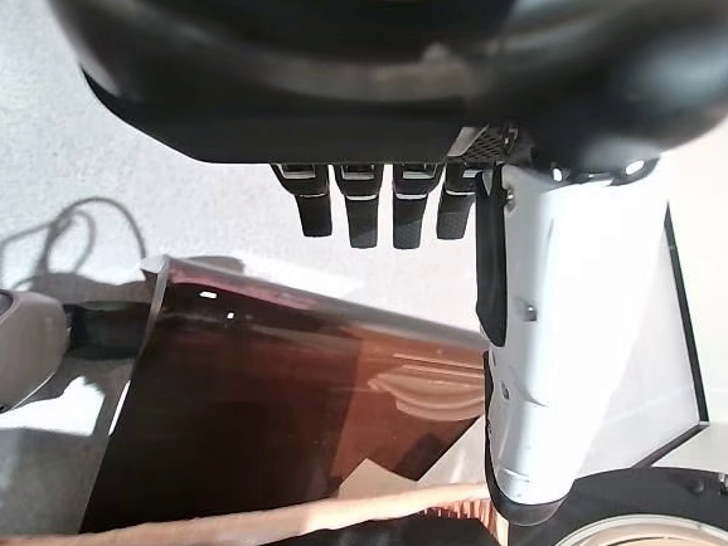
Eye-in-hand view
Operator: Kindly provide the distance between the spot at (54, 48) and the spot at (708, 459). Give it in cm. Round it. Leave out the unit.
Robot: 169
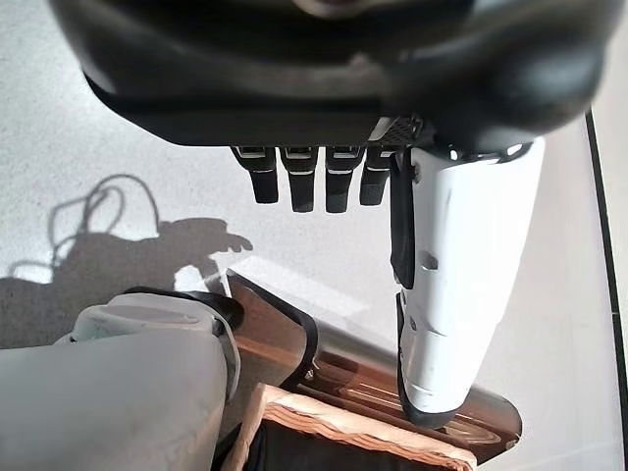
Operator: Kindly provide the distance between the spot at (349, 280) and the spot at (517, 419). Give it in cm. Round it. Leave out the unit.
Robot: 39
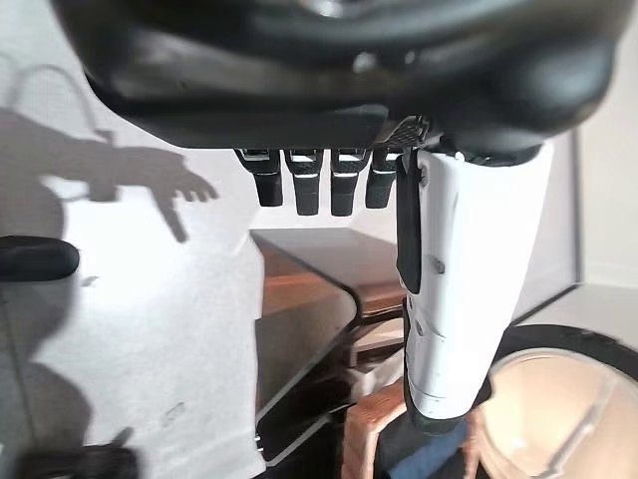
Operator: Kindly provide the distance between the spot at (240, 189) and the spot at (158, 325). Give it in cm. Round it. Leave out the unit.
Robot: 28
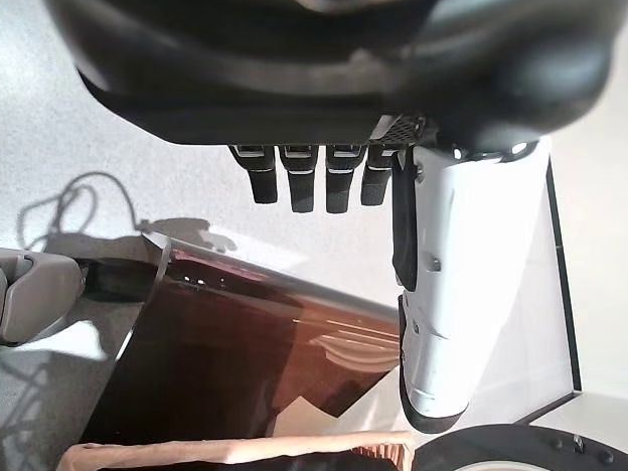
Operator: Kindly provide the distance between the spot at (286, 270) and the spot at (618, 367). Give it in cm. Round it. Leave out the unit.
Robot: 146
